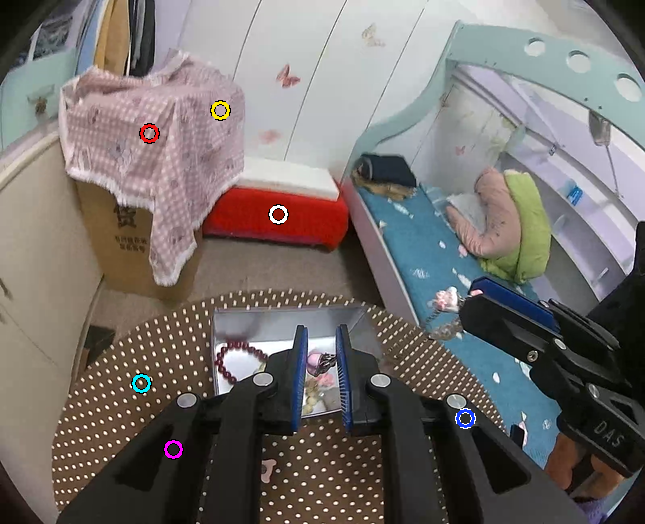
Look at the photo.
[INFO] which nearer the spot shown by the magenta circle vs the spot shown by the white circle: The spot shown by the magenta circle.
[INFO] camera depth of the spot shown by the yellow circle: 78 centimeters.
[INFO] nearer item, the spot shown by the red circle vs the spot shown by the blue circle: The spot shown by the blue circle.
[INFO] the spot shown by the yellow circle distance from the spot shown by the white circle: 60 centimeters.
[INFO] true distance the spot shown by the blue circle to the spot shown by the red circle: 74 centimeters.
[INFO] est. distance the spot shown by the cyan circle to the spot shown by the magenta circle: 20 centimeters.
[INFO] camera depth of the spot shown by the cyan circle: 18 centimeters.
